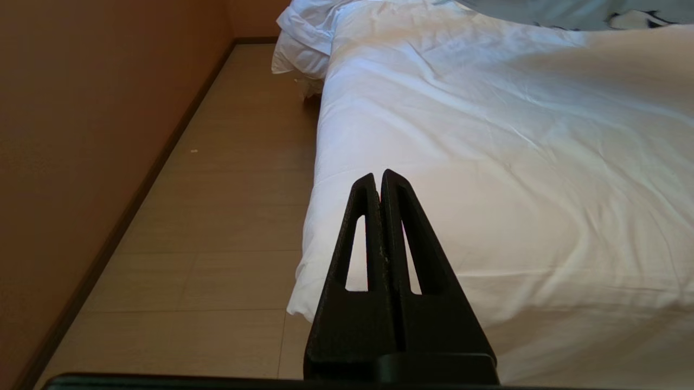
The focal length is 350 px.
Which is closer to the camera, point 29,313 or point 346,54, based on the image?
point 346,54

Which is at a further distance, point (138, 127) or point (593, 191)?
point (138, 127)

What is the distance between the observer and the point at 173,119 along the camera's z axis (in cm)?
159.0

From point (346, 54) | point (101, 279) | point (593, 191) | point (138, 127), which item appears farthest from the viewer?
point (138, 127)

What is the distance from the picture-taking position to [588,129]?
1.646ft

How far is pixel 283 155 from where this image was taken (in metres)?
1.48

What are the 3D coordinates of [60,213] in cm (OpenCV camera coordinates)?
(-78.9, 4.0, 95.0)

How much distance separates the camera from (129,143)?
126.4 cm

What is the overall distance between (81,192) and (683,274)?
4.328 ft

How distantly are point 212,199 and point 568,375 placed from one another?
1198 mm

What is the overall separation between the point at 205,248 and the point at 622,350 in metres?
1.08

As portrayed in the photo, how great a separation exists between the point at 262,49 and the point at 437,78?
2004 mm

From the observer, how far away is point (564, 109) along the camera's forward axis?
1.800ft

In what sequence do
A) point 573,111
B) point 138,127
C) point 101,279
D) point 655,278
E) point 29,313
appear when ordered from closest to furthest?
point 655,278 → point 573,111 → point 29,313 → point 101,279 → point 138,127

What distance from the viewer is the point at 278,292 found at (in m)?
1.02

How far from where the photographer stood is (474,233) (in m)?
0.38

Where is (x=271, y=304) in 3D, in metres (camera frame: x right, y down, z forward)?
(-0.217, 0.302, 0.997)

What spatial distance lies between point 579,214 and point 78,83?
1.28 metres

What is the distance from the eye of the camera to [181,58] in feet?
5.53

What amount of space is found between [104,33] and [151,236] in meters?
0.69

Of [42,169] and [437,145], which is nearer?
[437,145]

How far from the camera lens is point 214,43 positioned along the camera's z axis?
6.961 ft

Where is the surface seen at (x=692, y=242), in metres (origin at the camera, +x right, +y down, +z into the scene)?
(0.364, 0.047, 0.367)
